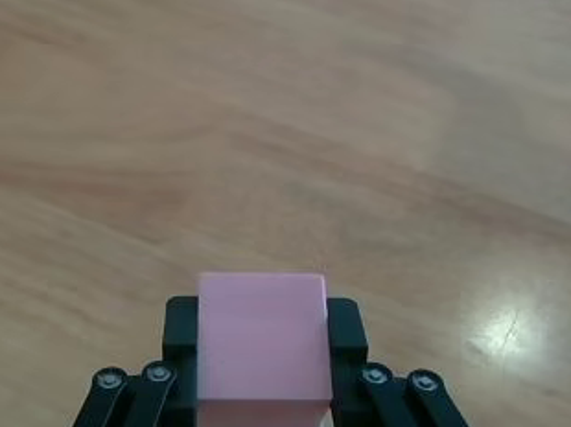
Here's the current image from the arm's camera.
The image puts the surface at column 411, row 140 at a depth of 32 centimetres.
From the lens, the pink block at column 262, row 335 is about 16 centimetres away.
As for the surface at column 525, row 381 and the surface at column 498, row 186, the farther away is the surface at column 498, row 186.
